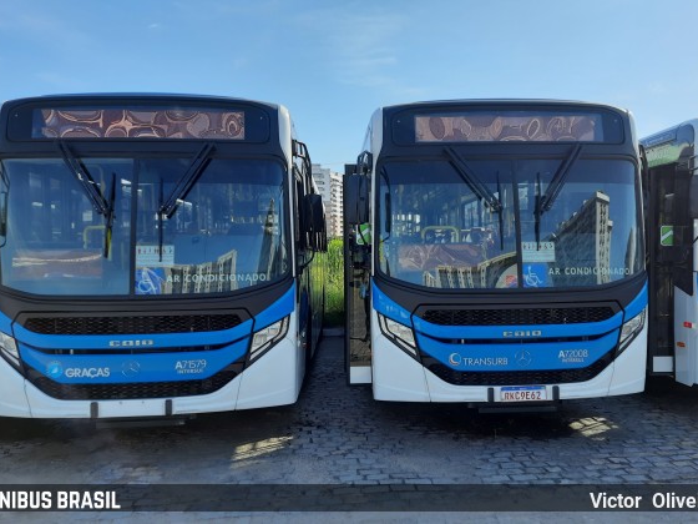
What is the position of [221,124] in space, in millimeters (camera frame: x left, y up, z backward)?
(1221, 1316, -5608)

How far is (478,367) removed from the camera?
18.4ft

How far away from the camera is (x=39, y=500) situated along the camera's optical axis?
469 centimetres

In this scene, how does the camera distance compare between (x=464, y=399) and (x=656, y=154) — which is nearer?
(x=464, y=399)

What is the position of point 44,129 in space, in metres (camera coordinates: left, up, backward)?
(2.82, 1.23, -5.39)

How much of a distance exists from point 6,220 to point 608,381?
5.84m

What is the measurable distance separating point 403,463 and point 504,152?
309cm

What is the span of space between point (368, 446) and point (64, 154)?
402cm

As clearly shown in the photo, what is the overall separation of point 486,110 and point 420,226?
53.4 inches

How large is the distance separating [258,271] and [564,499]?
3211 millimetres

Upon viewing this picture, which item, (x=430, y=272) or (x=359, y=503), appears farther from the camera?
(x=430, y=272)

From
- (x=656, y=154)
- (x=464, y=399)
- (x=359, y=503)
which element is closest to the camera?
(x=359, y=503)

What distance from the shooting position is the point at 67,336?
5150 mm

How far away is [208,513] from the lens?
14.6 ft

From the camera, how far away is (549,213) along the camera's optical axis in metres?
5.72

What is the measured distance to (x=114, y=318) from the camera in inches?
205

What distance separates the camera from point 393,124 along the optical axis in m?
5.85

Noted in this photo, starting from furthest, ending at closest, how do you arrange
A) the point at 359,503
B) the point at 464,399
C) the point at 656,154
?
the point at 656,154 > the point at 464,399 > the point at 359,503

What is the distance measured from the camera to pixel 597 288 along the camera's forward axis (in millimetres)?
5691

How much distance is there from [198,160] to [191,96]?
0.67 m

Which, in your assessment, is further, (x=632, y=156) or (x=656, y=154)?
(x=656, y=154)

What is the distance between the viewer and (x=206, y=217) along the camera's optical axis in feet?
17.8

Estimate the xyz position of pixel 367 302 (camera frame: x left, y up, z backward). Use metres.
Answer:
(-0.20, -0.44, -6.48)
